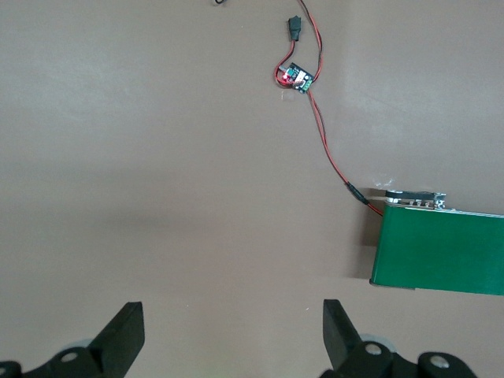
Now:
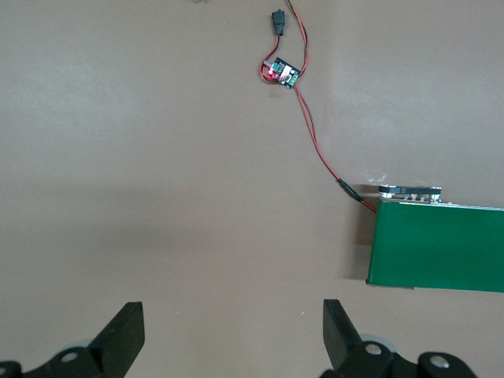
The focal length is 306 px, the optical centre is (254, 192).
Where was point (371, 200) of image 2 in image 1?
[377, 203]
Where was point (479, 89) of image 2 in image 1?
[487, 99]
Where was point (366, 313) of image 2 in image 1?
[368, 310]
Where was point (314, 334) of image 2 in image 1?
[317, 329]
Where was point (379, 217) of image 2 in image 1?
[385, 221]
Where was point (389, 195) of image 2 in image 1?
[395, 200]
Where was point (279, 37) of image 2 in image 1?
[294, 43]
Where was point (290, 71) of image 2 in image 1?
[305, 76]
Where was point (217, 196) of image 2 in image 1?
[229, 195]
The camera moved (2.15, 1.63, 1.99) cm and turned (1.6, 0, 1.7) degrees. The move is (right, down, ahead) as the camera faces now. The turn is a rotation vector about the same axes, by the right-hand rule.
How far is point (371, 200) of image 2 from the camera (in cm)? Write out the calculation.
In image 1: (377, 203)
Lens distortion: small
Without the rotation = (377, 203) rotated by (-1.6, 0, -1.7) degrees = (378, 208)
Parallax in y = 208 - 200 = 8 px, too small to triangulate
Depth: about 57.9 cm
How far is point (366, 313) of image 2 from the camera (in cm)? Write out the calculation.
In image 1: (368, 310)
Lens distortion: small
Without the rotation = (368, 310) rotated by (-1.6, 0, -1.7) degrees = (373, 316)
Parallax in x = 373 - 366 = 7 px, too small to triangulate
Depth: about 61.5 cm
